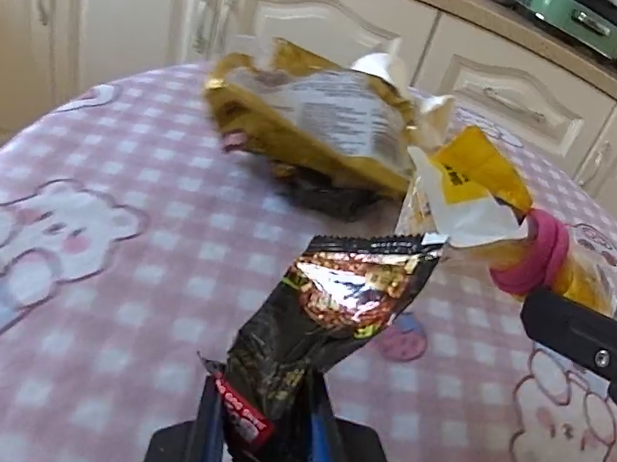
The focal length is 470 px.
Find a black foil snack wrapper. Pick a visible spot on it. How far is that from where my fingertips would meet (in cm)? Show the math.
Where the fingertips would meet: at (259, 393), depth ≈ 13.1 cm
Black foil snack wrapper: at (342, 291), depth ≈ 12.3 cm
Forward = object depth - fingertip depth = 12.3 - 13.1 = -0.8 cm
Right of the fingertips ≈ 2.2 cm
Down from the fingertips ≈ -3.0 cm
Total distance = √(forward² + right² + down²) = √((-0.8)² + 2.2² + (-3.0)²) = 3.8 cm
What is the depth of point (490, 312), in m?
0.239
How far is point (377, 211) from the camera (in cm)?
28.0
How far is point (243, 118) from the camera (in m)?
0.236
